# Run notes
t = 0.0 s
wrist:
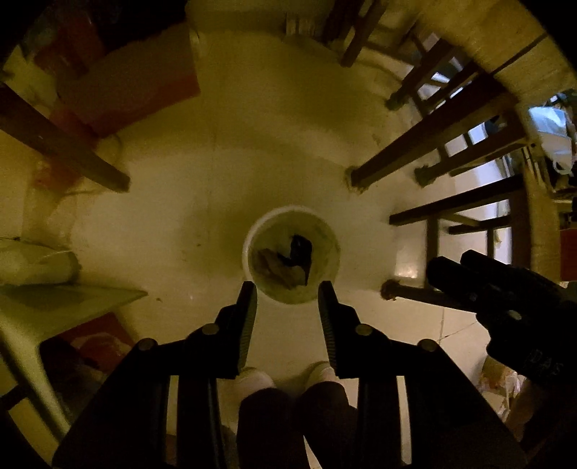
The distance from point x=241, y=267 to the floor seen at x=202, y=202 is 18.0 centimetres.
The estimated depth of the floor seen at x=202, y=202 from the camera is 50.1 centimetres.
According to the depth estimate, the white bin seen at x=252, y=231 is 37.0 centimetres from the camera.
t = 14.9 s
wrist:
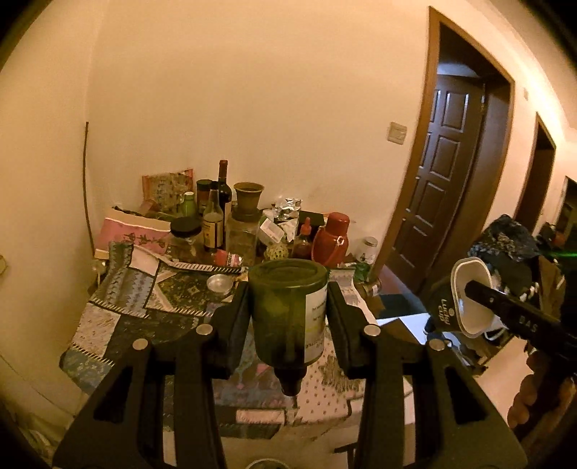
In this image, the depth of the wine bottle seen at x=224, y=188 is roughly 67.6 centimetres.
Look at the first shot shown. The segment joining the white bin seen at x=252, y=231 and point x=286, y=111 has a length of 40.1 centimetres.
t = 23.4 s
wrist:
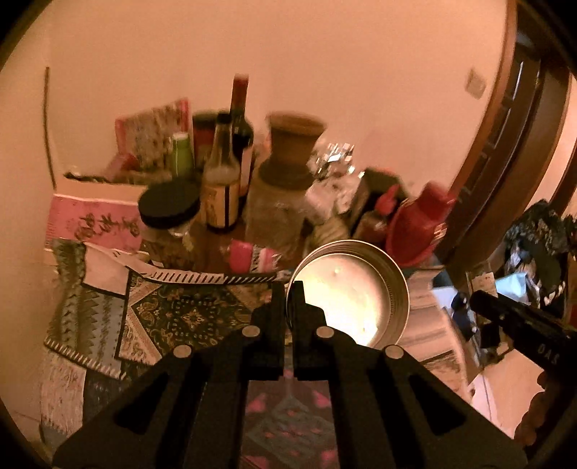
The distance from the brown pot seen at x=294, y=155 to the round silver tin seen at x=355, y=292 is 19.6 centimetres.
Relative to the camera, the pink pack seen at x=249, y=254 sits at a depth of 32.7 centimetres.
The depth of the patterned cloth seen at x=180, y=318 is 28.3 centimetres.
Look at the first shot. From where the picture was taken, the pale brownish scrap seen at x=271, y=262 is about 47.9 centimetres away.
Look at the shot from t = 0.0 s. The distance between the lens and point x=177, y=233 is 48.2 centimetres.
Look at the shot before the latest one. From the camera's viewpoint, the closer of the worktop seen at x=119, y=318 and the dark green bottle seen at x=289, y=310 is the dark green bottle.
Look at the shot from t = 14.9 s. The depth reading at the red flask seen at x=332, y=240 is 60.4 centimetres.
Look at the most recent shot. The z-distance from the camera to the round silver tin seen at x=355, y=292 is 15.1 centimetres.
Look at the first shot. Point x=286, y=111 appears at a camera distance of 56.8 centimetres.
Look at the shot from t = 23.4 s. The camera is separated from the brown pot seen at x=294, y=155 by 27.8 centimetres.
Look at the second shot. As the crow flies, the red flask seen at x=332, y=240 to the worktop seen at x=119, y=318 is 59.5 centimetres.
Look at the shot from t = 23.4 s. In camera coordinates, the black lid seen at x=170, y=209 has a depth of 23.8 centimetres.
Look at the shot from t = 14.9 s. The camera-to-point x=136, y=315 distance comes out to 40.9 centimetres.
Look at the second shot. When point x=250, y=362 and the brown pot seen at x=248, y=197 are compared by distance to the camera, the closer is point x=250, y=362.
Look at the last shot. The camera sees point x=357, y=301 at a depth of 14.9 centimetres.
